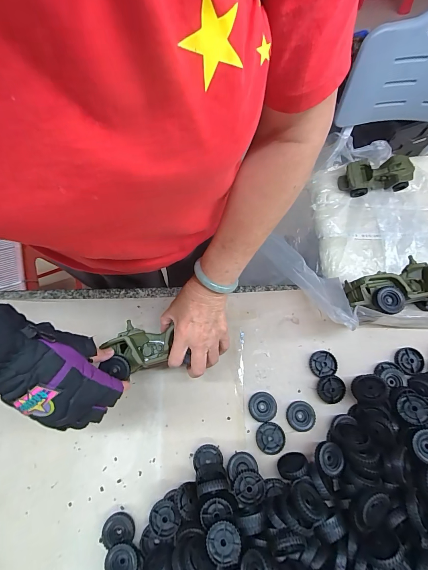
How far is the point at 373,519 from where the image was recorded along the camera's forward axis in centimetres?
37.9

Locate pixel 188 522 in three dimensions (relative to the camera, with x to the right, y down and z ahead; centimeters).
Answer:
(-3.6, 32.7, 40.7)

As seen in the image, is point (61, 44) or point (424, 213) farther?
point (424, 213)

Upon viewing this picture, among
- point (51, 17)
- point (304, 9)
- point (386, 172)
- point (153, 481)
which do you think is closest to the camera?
point (51, 17)

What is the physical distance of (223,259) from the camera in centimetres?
38.5

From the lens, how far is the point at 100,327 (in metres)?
0.54

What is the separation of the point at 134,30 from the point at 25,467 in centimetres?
56.1

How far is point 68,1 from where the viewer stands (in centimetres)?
12.0

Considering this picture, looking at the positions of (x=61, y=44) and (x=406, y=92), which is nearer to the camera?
(x=61, y=44)

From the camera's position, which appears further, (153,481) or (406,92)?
(406,92)

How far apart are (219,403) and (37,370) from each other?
0.28 m

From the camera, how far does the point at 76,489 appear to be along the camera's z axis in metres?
0.44

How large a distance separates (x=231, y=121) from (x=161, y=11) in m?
0.07

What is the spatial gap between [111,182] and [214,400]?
1.285ft

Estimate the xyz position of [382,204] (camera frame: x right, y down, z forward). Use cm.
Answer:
(49.0, -23.5, 85.9)

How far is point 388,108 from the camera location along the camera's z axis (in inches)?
29.97

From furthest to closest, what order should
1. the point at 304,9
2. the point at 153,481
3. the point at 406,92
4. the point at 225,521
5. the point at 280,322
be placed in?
the point at 406,92 → the point at 280,322 → the point at 153,481 → the point at 225,521 → the point at 304,9

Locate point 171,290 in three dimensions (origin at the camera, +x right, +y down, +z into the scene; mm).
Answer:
(-78, 9, 542)

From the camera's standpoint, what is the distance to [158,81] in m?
0.16

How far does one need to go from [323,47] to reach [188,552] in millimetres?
544

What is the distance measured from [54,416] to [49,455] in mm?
173

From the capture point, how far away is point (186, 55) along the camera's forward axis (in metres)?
0.16

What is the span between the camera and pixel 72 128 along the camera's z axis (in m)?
0.16
